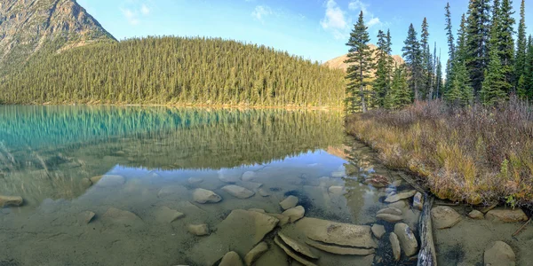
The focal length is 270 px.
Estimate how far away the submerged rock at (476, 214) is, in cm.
609.0
